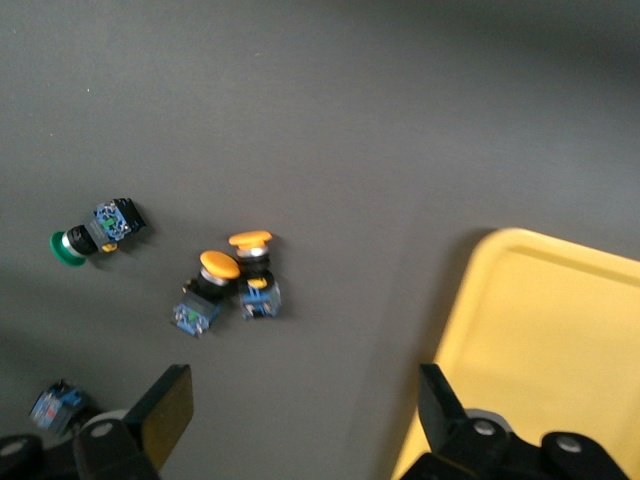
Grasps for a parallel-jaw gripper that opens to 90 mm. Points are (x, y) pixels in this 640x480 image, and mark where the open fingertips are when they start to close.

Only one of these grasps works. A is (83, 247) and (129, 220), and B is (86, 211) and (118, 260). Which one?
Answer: B

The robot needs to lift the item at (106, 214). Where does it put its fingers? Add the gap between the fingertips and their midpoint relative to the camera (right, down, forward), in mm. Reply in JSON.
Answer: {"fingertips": [[90, 208], [122, 258]], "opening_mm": 57, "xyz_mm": [-214, -8, 381]}

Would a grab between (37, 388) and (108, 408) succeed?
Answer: Yes

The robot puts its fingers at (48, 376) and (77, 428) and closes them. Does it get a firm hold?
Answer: Yes

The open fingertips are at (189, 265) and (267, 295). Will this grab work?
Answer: No

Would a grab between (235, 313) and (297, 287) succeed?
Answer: Yes

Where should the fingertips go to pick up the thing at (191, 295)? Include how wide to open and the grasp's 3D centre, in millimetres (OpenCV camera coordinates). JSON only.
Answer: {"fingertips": [[211, 242], [244, 318]], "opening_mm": 82, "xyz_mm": [-92, 39, 380]}

